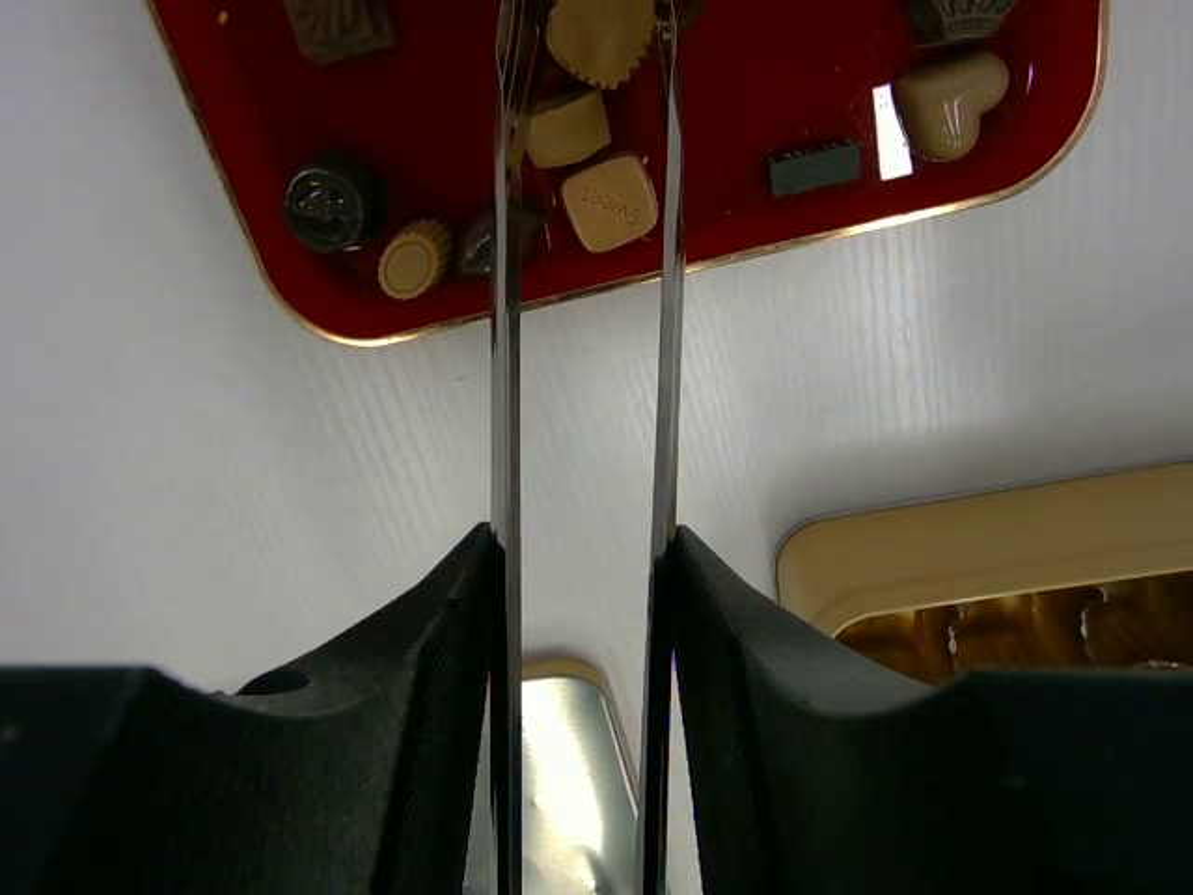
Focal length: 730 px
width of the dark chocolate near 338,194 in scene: 2.8 centimetres
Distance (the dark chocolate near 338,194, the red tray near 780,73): 13.1 centimetres
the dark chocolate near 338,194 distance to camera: 20.8 centimetres
